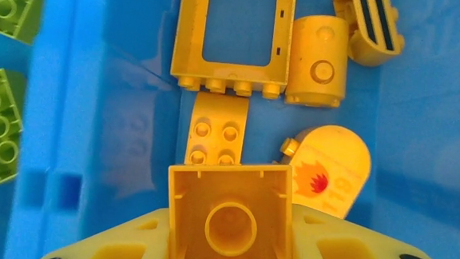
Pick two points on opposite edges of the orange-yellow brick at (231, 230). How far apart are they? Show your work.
Physical size: about 3.0 cm
Edges: (170, 230), (290, 230)
Apparent size = 290 - 170 = 120 px
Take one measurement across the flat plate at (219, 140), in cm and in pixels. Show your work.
Physical size: about 3.1 cm
Edges: (190, 127), (244, 135)
Apparent size = sqrt((244 - 190)^2 + (135 - 127)^2) = 55 px
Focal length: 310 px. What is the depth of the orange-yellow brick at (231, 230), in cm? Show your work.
Distance from the camera = focal length * physical size / apparent size = 310 * 3.0 / 120 = 7.8 cm
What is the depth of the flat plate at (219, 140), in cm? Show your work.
Distance from the camera = focal length * physical size / apparent size = 310 * 3.1 / 55 = 17.5 cm
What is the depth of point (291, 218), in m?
0.080
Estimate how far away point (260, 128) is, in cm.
19.8
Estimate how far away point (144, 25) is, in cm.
13.0
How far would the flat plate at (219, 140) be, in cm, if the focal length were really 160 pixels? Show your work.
Distance from the camera = focal length * physical size / apparent size = 160 * 3.1 / 55 = 9.0 cm
